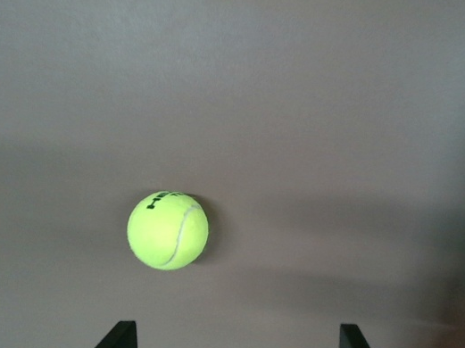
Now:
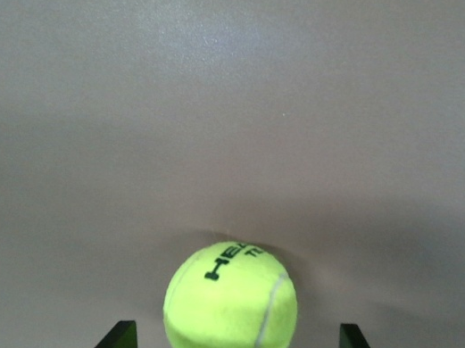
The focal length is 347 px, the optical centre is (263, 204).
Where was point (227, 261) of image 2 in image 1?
[159, 199]
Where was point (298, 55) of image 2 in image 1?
[193, 78]
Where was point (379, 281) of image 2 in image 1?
[263, 212]
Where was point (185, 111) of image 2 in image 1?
[129, 118]
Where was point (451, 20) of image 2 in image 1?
[278, 50]
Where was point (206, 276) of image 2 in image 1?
[147, 207]
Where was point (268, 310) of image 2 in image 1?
[183, 223]
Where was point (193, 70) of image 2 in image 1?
[131, 92]
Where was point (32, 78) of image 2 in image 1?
[32, 105]
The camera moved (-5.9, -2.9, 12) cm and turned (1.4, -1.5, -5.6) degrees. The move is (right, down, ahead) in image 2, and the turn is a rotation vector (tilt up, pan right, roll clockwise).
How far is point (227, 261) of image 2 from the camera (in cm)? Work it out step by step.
In image 1: (159, 199)
Lens distortion: small
Corrected for the turn = (159, 199) rotated by (-1.4, 1.5, 5.6) degrees = (169, 198)
Parallax in y = 198 − 261 = -63 px
Pixels from centre = 198 − 204 = -6 px
Depth = (focal length × move down − pixels from centre × move ahead) / parallax = (347 × (-2.9) − (-6) × 12) / (-63) = (-1006.3 − (-72)) / (-63) = -934.3 / (-63) = 14.8 cm
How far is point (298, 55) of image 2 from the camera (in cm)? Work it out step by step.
In image 1: (193, 78)
Lens distortion: small
Corrected for the turn = (193, 78) rotated by (-1.4, 1.5, 5.6) degrees = (215, 82)
Parallax in x = 215 − 298 = -83 px
Pixels from centre = 215 − 263 = -48 px
Depth = (focal length × move right − pixels from centre × move ahead) / parallax = (347 × (-5.9) − (-48) × 12) / (-83) = (-2047.3 − (-576)) / (-83) = -1471.3 / (-83) = 17.7 cm
